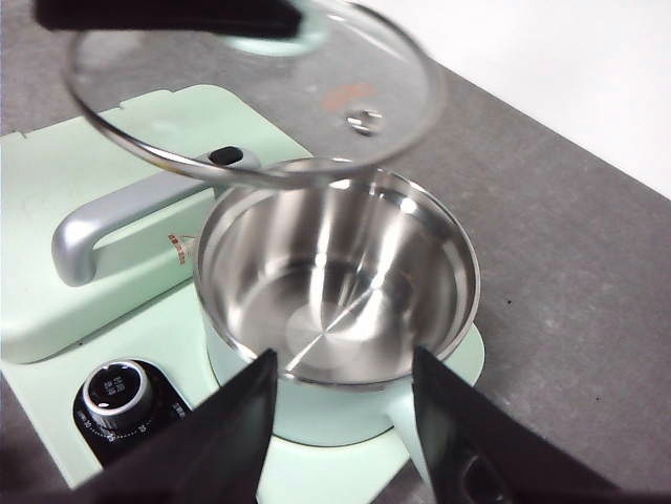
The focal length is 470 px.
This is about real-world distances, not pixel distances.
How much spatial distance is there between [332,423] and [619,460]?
0.807 ft

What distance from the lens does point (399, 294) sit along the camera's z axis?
1.062ft

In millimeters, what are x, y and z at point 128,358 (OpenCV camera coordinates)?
(-133, 67, 294)

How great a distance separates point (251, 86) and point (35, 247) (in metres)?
0.378

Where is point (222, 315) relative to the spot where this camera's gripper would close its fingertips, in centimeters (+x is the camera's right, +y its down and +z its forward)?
(-6.7, 0.6, 13.6)

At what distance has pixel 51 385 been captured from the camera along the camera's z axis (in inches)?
10.86

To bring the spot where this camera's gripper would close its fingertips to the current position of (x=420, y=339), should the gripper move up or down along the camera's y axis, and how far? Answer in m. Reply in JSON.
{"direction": "down", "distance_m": 0.028}

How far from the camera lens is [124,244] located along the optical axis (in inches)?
11.92

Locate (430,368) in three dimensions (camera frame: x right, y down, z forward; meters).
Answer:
(0.019, 0.026, 0.106)

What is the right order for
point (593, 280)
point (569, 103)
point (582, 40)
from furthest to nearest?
point (569, 103)
point (582, 40)
point (593, 280)

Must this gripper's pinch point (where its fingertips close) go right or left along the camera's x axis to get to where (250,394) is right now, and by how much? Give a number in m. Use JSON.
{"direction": "left", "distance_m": 0.020}

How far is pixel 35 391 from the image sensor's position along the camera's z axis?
0.273 m

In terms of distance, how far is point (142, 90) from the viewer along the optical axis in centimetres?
56.0

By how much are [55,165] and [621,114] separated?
596mm

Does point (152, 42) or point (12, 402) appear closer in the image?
point (12, 402)

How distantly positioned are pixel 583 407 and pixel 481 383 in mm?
82

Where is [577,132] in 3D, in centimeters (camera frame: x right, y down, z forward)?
(30.4, -15.3, 61.9)

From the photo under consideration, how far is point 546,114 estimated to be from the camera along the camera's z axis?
0.637m

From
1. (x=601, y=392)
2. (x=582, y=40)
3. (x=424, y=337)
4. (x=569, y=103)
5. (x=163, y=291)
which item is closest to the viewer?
(x=424, y=337)

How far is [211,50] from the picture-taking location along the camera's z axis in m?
0.644

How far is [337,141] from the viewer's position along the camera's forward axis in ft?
1.835

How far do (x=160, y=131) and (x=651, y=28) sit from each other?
0.514 metres

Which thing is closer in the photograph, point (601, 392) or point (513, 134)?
point (601, 392)

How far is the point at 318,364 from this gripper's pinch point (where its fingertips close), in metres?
0.199

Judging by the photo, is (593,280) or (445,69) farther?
(445,69)

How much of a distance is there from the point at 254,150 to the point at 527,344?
285 mm

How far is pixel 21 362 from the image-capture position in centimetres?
27.9
